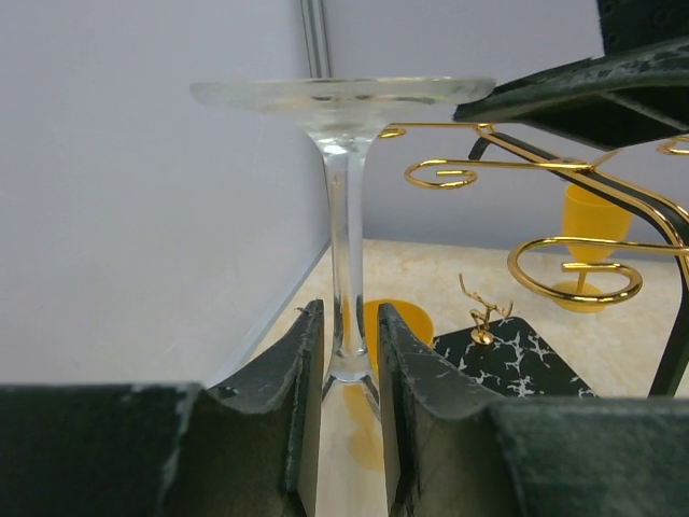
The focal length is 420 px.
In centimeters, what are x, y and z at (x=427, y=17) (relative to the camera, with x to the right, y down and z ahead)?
(12.0, -37.3, 64.4)

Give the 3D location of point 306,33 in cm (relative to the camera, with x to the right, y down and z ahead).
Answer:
(-7.3, -37.5, 69.6)

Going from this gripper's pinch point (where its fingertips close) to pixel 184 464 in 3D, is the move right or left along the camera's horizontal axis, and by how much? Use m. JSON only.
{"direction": "left", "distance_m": 0.017}

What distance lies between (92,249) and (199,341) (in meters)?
0.190

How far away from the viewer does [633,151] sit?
0.642m

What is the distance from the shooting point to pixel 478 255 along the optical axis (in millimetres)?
729

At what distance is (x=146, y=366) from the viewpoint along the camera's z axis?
0.445 m

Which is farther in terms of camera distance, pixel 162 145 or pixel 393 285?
pixel 393 285

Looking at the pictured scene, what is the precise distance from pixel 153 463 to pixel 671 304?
711 mm

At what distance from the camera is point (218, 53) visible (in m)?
0.506

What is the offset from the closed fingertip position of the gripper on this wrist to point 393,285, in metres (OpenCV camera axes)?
(0.069, 0.024, 0.530)

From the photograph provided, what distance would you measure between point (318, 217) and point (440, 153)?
25.7cm

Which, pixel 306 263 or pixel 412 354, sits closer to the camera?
pixel 412 354

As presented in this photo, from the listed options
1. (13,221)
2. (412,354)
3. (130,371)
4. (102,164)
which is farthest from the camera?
(130,371)

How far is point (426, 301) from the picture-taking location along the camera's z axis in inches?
25.10

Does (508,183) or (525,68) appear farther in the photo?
(508,183)

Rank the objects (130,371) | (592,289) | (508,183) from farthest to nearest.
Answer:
(508,183), (592,289), (130,371)

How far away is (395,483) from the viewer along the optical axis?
0.312 ft

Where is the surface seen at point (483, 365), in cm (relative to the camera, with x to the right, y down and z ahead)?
(15.8, 12.5, 49.4)

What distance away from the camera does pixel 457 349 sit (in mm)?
521

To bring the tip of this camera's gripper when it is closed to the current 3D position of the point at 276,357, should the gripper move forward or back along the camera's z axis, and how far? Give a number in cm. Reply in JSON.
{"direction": "back", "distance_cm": 5.3}

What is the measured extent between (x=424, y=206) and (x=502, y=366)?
39.7 cm

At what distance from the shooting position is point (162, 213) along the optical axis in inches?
17.64

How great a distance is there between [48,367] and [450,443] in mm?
402

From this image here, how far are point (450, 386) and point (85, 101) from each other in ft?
1.320

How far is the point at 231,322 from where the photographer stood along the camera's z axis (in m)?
0.581

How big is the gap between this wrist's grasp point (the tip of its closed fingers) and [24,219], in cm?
30.6
